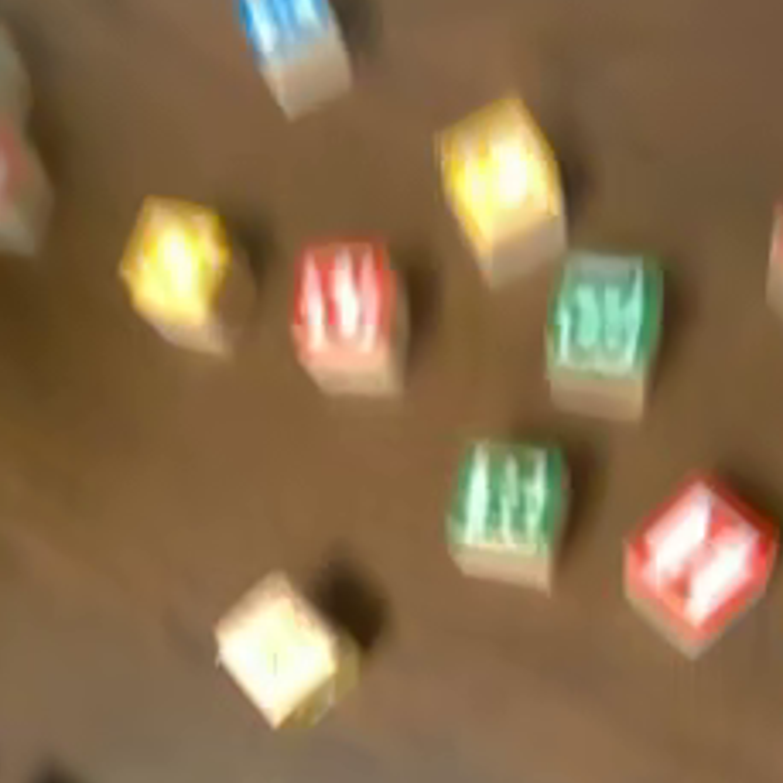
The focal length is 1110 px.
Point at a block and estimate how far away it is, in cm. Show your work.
Position in the image: (500, 162)
Edges: (455, 215), (557, 166)
Apparent span = sqrt((557 - 455)^2 + (215 - 166)^2) = 113 px
Actual span ≈ 3.5 cm
Distance from the camera = focal length * actual span / apparent span = 1110 * 3.5 / 113 = 34.4 cm
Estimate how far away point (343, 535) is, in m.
0.374
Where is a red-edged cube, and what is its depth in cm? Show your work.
Position in the image: (706, 545)
Edges: (655, 517), (745, 606)
Apparent span = sqrt((745 - 655)^2 + (606 - 517)^2) = 127 px
Actual span ≈ 3.4 cm
Distance from the camera = focal length * actual span / apparent span = 1110 * 3.4 / 127 = 29.7 cm
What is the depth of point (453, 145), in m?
0.393
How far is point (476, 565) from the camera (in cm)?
35.4
